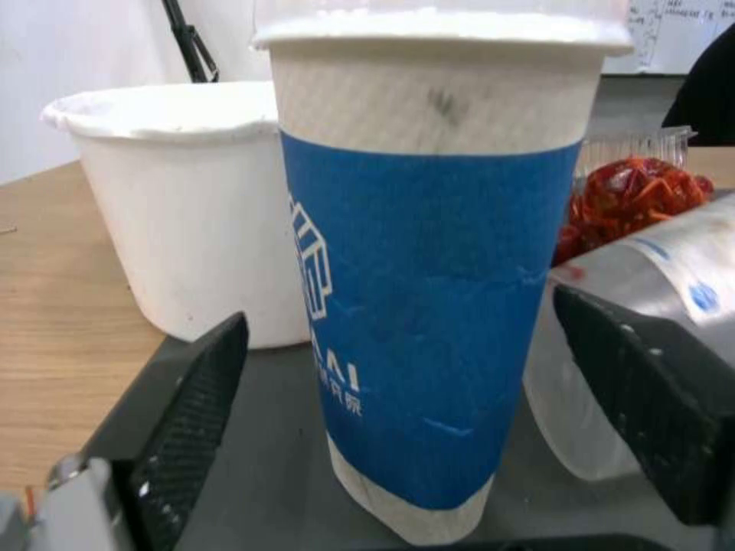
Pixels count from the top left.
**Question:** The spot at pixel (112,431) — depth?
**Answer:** The camera is 7.3 centimeters from the spot at pixel (112,431).

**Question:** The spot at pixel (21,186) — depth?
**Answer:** The camera is 44.8 centimeters from the spot at pixel (21,186).

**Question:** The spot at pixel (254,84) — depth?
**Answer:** The camera is 31.8 centimeters from the spot at pixel (254,84).

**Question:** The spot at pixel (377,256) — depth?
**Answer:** The camera is 8.0 centimeters from the spot at pixel (377,256).

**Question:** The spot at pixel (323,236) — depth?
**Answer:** The camera is 8.7 centimeters from the spot at pixel (323,236).

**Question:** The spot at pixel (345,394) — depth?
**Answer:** The camera is 10.6 centimeters from the spot at pixel (345,394).

